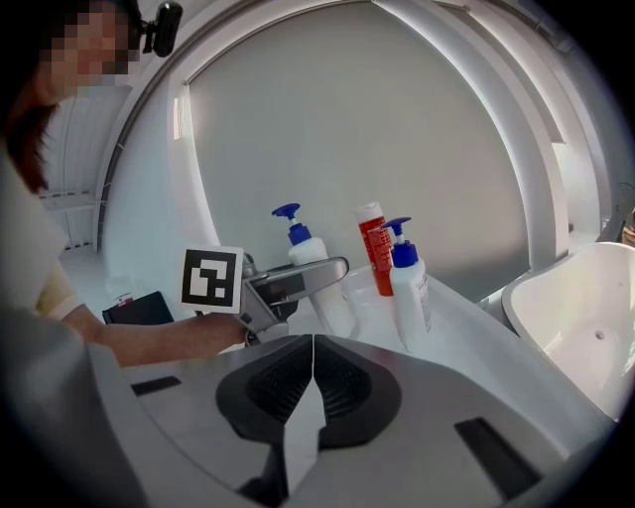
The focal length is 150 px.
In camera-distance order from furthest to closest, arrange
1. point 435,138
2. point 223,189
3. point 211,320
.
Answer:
point 223,189 → point 435,138 → point 211,320

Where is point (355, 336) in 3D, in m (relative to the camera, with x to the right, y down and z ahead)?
(0.067, 0.144, 0.243)

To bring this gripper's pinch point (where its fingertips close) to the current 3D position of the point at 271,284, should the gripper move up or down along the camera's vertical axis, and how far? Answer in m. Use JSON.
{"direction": "up", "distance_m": 0.024}

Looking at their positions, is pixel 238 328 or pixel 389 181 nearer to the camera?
pixel 238 328

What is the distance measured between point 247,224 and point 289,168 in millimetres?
289

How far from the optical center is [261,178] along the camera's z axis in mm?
549

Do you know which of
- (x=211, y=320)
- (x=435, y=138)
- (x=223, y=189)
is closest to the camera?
(x=211, y=320)

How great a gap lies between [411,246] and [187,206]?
857mm

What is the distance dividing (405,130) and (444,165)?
0.635 ft

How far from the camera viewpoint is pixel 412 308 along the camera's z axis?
151 mm

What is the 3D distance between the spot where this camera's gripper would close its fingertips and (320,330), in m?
0.221

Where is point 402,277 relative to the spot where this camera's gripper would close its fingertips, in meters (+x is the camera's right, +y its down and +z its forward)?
(0.101, -0.029, 0.047)

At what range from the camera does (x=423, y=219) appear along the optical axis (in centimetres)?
45.9

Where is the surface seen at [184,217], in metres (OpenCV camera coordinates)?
(-0.610, -0.172, 0.539)

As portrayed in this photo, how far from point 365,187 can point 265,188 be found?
0.384 m

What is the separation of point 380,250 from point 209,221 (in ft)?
2.503

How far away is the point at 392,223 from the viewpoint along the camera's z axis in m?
0.159

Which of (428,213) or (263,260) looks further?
(263,260)

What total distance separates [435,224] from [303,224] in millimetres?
484

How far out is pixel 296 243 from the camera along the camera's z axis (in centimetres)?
21.0

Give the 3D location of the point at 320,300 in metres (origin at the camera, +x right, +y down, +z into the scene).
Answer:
(0.004, 0.063, 0.206)

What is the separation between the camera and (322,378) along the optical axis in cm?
8.8

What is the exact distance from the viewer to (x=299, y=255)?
0.194 meters

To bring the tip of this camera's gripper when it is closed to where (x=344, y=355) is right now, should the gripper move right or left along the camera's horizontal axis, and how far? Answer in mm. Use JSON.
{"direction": "right", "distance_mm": 22}

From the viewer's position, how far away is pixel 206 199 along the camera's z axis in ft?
2.059

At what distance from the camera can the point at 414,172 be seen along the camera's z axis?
435mm
